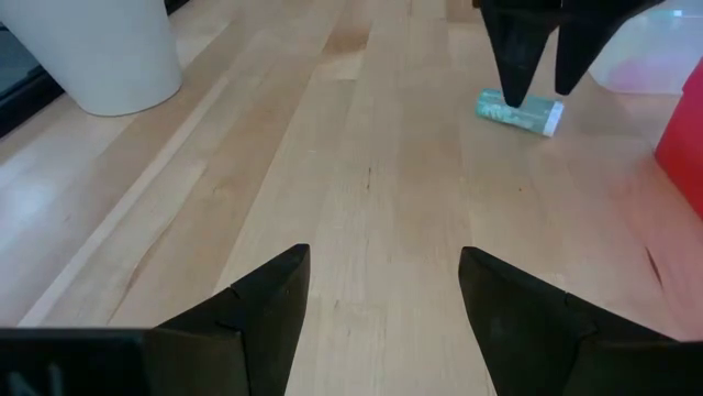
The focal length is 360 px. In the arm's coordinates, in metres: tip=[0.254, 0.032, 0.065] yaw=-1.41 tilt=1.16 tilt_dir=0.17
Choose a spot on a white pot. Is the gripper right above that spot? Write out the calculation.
White pot: pixel (101, 43)
Spot straight below the gripper: (380, 366)
Offset right in the image ≈ -0.208 m
Offset up in the image ≈ 0.215 m
Image right, in the arm's axes = (cos(yaw), sin(yaw)) = (cos(-1.41), sin(-1.41)) = (0.160, -0.987)
Image up, in the arm's axes = (-sin(yaw), cos(yaw)) = (0.987, 0.160)
Move = offset right · image right + offset up · image up = -0.208 · (0.160, -0.987) + 0.215 · (0.987, 0.160) = (0.179, 0.240) m
Target = tip + move = (0.254, 0.032) + (0.179, 0.240) = (0.433, 0.272) m
Length of the move = √(0.179² + 0.240²) = 0.299 m
Lined up (within 0.02 m)? 0.299 ≥ 0.02, so no
